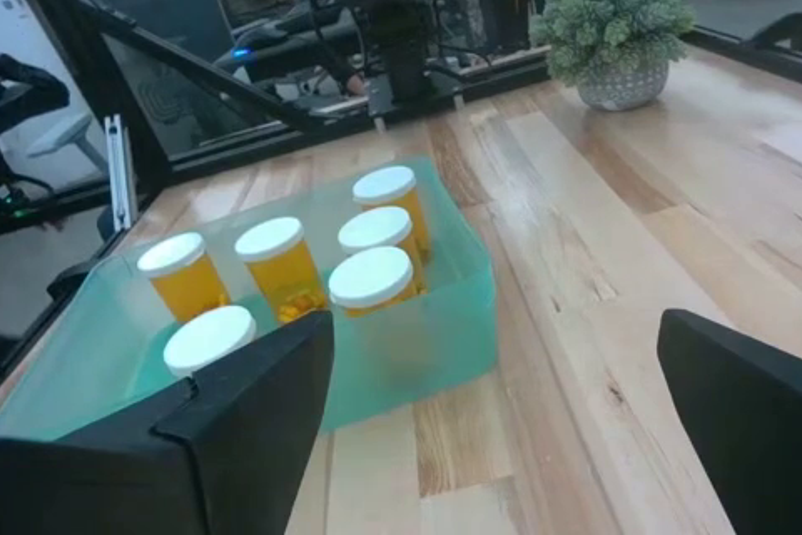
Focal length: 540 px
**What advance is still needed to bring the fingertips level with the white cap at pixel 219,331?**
Still 13.6 cm.

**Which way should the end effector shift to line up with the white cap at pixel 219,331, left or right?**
Left, as far as I can tell.

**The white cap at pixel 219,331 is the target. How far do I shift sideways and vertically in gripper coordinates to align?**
It's 12.3 cm to the left and 8.1 cm down in the gripper's frame.

